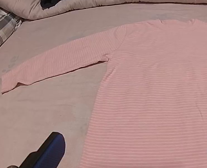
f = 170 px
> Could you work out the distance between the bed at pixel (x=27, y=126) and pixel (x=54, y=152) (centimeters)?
~25.5 cm
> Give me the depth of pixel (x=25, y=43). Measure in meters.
~0.567 m
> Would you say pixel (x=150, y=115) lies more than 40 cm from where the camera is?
No
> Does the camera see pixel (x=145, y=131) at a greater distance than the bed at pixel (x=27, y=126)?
No
